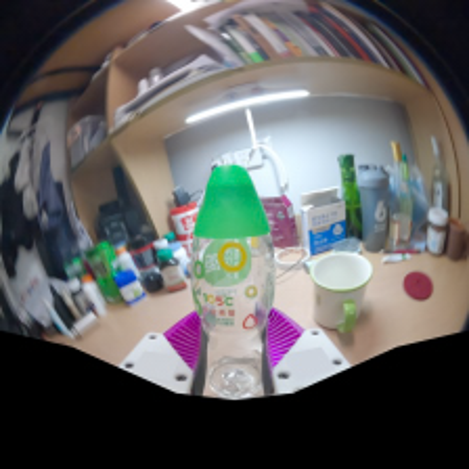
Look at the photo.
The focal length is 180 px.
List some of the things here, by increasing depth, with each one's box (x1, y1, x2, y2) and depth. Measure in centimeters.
- white mug with green handle: [310, 251, 373, 333]; 26.9 cm
- gray shaker bottle: [358, 165, 389, 251]; 31.1 cm
- green bottle: [337, 155, 362, 239]; 40.0 cm
- blue and white box: [302, 186, 345, 255]; 42.3 cm
- maroon package: [262, 195, 297, 247]; 49.3 cm

